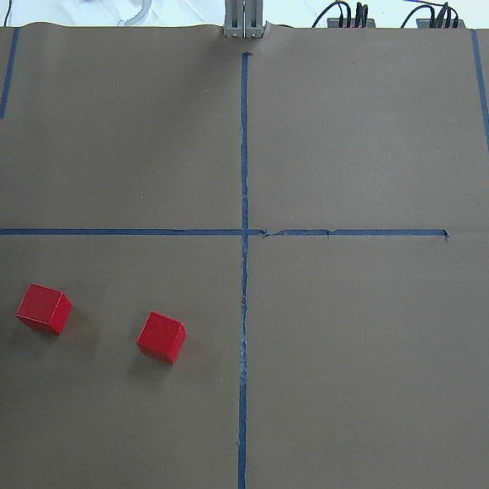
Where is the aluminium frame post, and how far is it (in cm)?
(243, 18), 98.9 cm
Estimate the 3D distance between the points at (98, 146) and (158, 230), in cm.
18.5
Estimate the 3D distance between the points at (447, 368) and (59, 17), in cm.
101.2
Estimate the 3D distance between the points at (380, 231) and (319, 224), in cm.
9.3
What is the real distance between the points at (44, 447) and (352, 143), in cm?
65.5
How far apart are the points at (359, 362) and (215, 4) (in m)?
0.817
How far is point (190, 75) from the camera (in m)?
1.008
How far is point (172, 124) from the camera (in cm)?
97.2
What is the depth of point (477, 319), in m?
0.854
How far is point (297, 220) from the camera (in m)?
0.904
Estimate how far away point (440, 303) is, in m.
0.857
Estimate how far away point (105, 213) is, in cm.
91.1
